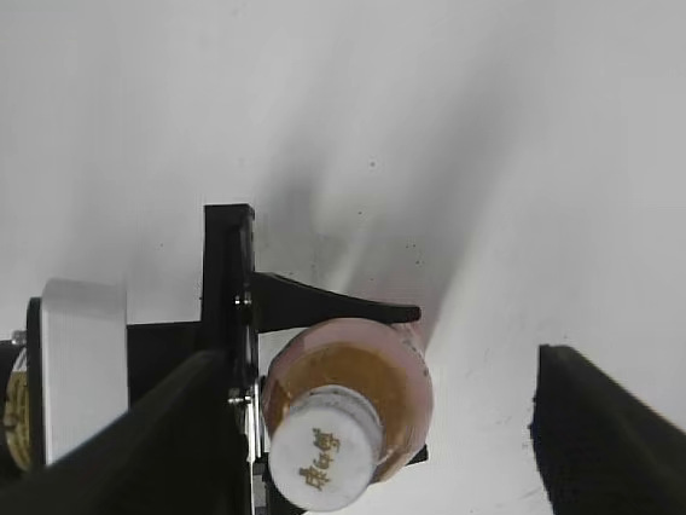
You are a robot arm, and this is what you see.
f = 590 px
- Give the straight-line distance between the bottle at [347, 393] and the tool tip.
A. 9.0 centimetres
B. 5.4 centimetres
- B. 5.4 centimetres
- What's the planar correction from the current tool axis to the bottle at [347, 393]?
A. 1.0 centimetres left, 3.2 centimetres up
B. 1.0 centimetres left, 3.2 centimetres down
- B. 1.0 centimetres left, 3.2 centimetres down
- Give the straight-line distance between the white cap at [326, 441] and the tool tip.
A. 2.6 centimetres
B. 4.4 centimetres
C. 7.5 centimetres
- B. 4.4 centimetres
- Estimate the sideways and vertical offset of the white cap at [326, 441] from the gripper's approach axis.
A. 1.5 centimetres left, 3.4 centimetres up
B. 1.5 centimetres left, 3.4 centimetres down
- B. 1.5 centimetres left, 3.4 centimetres down
